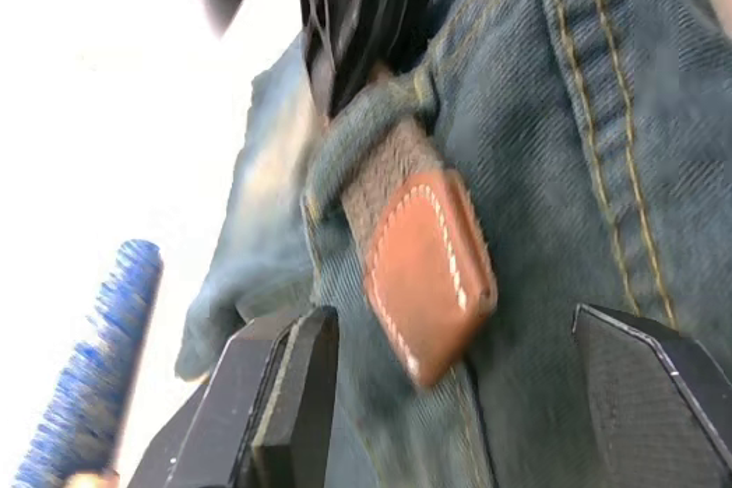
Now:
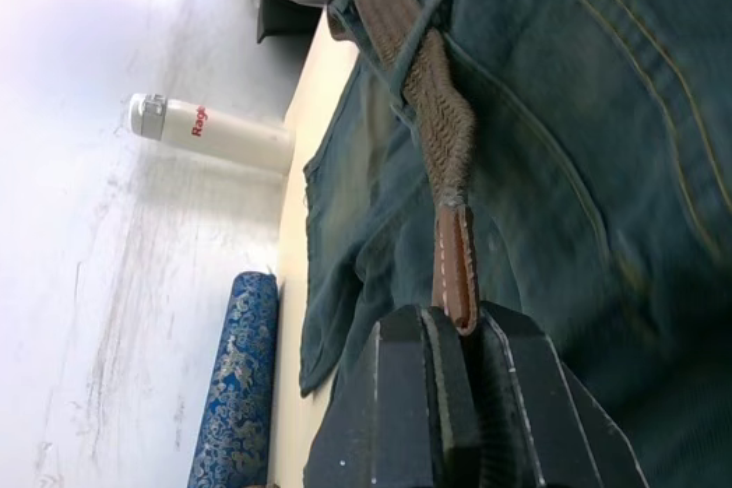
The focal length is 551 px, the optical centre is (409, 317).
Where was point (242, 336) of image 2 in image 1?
[114, 307]
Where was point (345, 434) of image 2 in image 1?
on the gripper
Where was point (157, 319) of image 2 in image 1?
[11, 268]
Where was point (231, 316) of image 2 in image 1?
[101, 279]
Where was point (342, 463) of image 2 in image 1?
on the gripper
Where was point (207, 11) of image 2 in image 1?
out of view
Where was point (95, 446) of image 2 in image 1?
out of view
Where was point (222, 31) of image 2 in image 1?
out of view
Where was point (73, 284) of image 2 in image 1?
out of view
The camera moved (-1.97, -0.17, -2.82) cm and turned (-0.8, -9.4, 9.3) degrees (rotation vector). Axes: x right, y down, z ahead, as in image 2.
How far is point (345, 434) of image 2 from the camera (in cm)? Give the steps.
Match in image 1: it moves with the camera, so can't triangulate
Depth ≈ 6.6 cm
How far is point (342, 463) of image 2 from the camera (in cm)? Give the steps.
Match in image 1: it moves with the camera, so can't triangulate
Depth ≈ 6.3 cm
